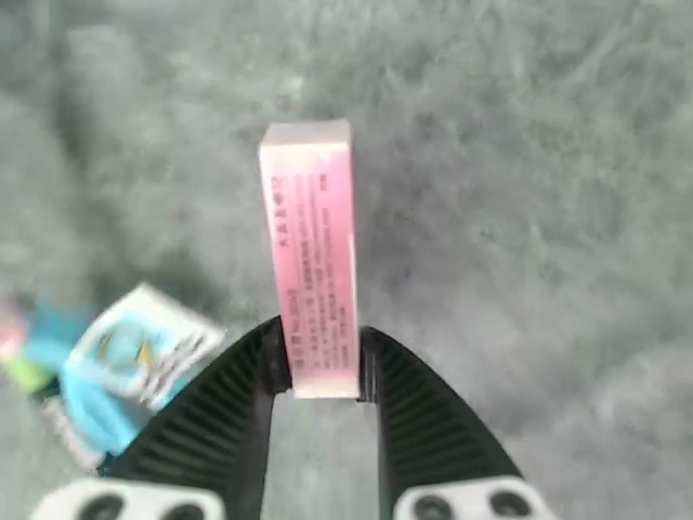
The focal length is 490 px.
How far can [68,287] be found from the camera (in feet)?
0.459

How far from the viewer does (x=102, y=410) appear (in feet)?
0.485

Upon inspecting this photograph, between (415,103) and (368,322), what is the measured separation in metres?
0.062

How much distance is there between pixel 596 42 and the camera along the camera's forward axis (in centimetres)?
10.5

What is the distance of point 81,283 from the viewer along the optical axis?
0.139m

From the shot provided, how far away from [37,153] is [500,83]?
11.3 centimetres

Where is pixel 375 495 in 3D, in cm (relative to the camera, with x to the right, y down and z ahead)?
(0.7, 8.4, 17.6)

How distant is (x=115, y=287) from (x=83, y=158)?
0.037 meters

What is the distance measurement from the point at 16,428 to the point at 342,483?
0.114 metres

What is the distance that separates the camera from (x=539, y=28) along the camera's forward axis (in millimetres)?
105

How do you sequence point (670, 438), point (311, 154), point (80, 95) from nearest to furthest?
1. point (311, 154)
2. point (80, 95)
3. point (670, 438)

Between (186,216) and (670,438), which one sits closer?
(186,216)

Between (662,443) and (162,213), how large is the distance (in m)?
0.170

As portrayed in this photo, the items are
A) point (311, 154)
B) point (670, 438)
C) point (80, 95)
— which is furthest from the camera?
point (670, 438)

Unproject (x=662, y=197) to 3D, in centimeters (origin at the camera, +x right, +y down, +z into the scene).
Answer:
(7.6, -1.6, 12.1)

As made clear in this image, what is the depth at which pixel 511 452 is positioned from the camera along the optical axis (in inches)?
6.44

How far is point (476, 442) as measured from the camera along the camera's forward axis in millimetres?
89

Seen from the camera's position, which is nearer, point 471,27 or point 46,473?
point 471,27

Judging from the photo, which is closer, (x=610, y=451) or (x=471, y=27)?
(x=471, y=27)

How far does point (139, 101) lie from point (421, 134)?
6.7 centimetres

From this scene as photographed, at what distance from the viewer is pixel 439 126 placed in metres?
0.115

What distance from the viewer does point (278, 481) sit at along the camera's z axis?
6.89 inches

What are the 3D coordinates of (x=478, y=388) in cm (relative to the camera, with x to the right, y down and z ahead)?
(3.8, 3.9, 15.1)
